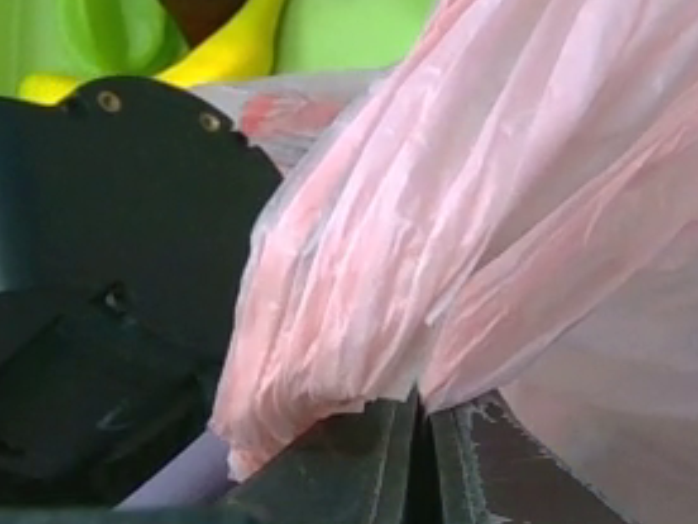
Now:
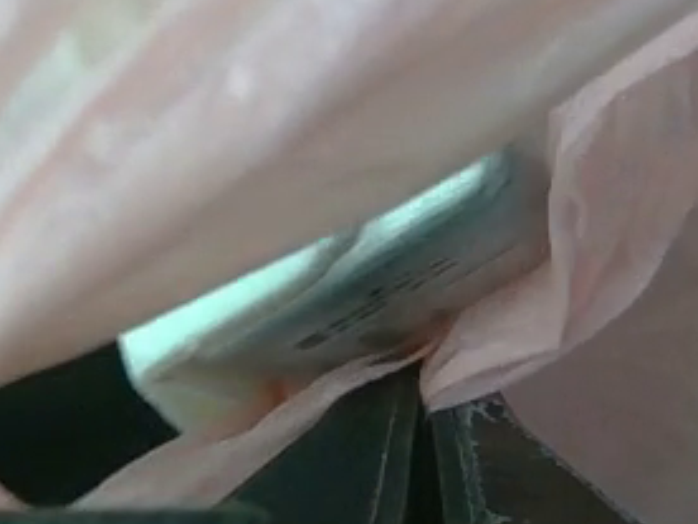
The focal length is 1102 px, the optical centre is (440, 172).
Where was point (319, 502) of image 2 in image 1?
on the gripper
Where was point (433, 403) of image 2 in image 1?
on the gripper
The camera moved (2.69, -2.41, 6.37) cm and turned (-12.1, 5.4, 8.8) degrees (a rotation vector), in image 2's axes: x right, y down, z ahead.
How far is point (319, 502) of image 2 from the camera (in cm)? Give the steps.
Match in image 1: it moves with the camera, so can't triangulate
Depth: about 8.5 cm
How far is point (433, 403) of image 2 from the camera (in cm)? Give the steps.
Match in image 1: it moves with the camera, so can't triangulate
Depth: about 11.2 cm
